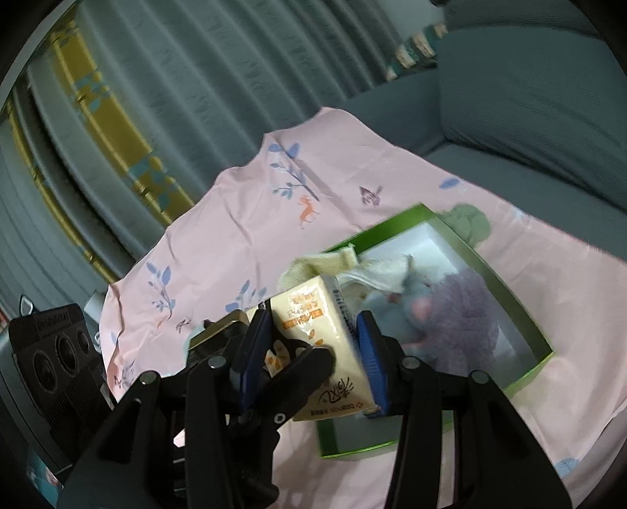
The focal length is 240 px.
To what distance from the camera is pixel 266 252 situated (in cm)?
58.6

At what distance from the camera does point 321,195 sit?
53.9 centimetres

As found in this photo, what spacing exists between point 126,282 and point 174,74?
904 mm

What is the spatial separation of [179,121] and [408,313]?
110.9 cm

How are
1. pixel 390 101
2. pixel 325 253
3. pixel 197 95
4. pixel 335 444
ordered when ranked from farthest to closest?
pixel 197 95 → pixel 390 101 → pixel 325 253 → pixel 335 444

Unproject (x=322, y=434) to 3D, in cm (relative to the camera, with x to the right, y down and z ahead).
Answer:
(0.6, 14.5, 15.7)

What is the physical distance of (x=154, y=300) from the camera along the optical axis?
2.273 ft

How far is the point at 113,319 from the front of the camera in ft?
2.209

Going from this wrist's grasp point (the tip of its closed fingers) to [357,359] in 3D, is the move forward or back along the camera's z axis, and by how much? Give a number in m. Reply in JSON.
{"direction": "back", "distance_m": 0.026}

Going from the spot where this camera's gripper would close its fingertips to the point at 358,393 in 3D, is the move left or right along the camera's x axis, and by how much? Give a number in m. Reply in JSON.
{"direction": "right", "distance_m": 0.020}

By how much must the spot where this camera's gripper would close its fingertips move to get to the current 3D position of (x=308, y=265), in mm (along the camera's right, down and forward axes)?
(-10, -24, 203)

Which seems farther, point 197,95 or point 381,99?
point 197,95

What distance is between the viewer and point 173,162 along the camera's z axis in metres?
0.892

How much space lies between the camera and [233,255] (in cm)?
64.1

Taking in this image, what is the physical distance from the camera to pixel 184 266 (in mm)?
659

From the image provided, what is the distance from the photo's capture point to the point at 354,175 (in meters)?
0.526

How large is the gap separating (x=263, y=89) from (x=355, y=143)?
0.621 metres

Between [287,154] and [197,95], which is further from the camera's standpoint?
[197,95]

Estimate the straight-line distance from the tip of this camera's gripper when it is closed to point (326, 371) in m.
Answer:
0.032

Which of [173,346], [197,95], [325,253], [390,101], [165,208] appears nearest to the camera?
[325,253]

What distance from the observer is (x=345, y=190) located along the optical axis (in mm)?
523

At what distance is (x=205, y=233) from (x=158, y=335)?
367mm

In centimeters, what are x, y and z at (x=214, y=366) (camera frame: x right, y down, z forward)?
(-3.6, 3.9, 7.4)

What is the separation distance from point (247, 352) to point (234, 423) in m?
0.030

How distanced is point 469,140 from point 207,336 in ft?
2.283

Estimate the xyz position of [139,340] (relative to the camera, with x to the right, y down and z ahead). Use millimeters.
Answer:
(-640, 307, 669)
